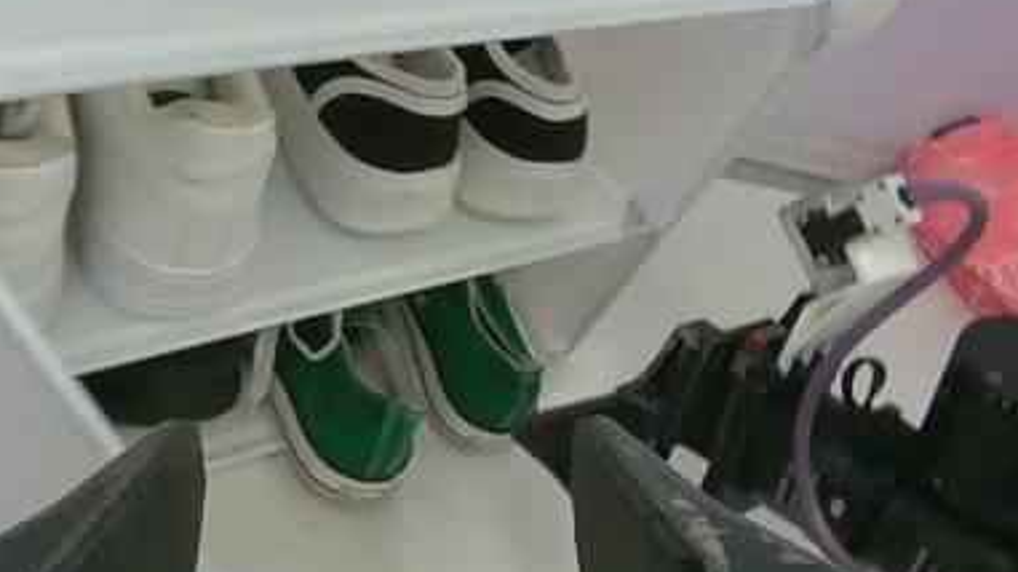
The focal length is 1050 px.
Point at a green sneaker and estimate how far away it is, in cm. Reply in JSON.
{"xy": [343, 402], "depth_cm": 56.8}
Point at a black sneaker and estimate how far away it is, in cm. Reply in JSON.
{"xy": [367, 126], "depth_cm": 49.2}
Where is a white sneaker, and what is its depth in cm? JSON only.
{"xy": [177, 153], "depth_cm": 38.1}
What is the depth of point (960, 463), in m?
0.362
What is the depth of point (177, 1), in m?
0.319
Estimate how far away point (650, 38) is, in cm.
53.3
